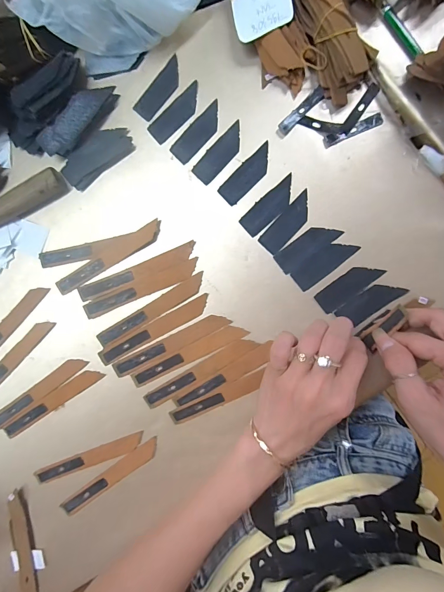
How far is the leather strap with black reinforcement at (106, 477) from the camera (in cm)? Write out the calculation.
Opposite edges: (63, 511), (156, 444)
Real size ≈ 11.9 cm
Size in pixels = √((156 - 63)² + (511 - 444)²) = 115 px
Focal length ≈ 320 px
Depth = focal length · real size / size in pixels = 320 · 11.9 / 115 = 33.1 cm
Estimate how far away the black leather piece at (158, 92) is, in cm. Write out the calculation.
Opposite edges: (177, 60), (136, 112)
Real size ≈ 6.7 cm
Size in pixels = √((177 - 136)² + (112 - 60)²) = 66 px
Depth = focal length · real size / size in pixels = 320 · 6.7 / 66 = 32.5 cm
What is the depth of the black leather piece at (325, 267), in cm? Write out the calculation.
Opposite edges: (301, 289), (358, 246)
Real size ≈ 6.9 cm
Size in pixels = √((358 - 301)² + (289 - 246)²) = 71 px
Depth = focal length · real size / size in pixels = 320 · 6.9 / 71 = 31.1 cm
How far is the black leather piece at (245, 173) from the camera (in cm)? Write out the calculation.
Opposite edges: (218, 193), (268, 144)
Real size ≈ 6.8 cm
Size in pixels = √((268 - 218)² + (193 - 144)²) = 70 px
Depth = focal length · real size / size in pixels = 320 · 6.8 / 70 = 31.1 cm
